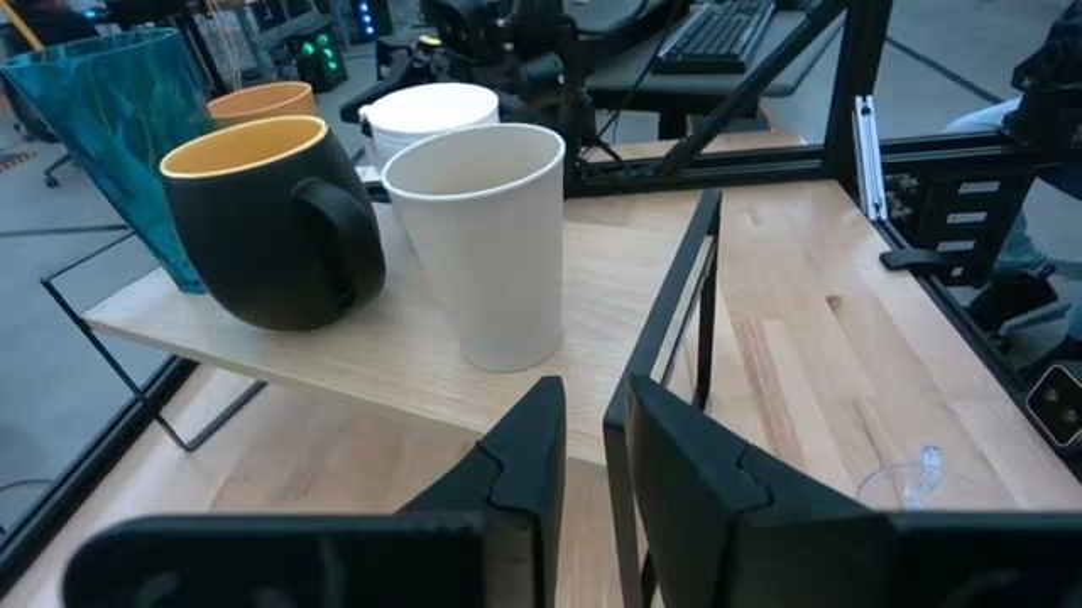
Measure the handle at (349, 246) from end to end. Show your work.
Actual span ≈ 5.4 cm
Edge pixels: (323, 182), (364, 282)
Apparent span = √((364 - 323)² + (282 - 182)²) = 108 px
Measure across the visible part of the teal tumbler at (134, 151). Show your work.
Actual span ≈ 8.4 cm
Edge pixels: (96, 183), (203, 95)
Apparent span = √((203 - 96)² + (183 - 95)²) = 139 px
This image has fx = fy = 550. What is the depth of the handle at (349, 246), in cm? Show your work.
Distance = focal length · actual span / apparent span = 550 · 5.4 / 108 = 27.5 cm
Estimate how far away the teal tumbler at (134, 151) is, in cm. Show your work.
Distance = focal length · actual span / apparent span = 550 · 8.4 / 139 = 33.2 cm
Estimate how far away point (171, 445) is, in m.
0.479
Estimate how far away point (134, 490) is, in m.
0.442
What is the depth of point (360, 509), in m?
0.406
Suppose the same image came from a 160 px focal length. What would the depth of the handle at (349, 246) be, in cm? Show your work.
Distance = focal length · actual span / apparent span = 160 · 5.4 / 108 = 8.0 cm
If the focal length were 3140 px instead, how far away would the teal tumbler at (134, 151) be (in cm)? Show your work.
Distance = focal length · actual span / apparent span = 3140 · 8.4 / 139 = 189.8 cm
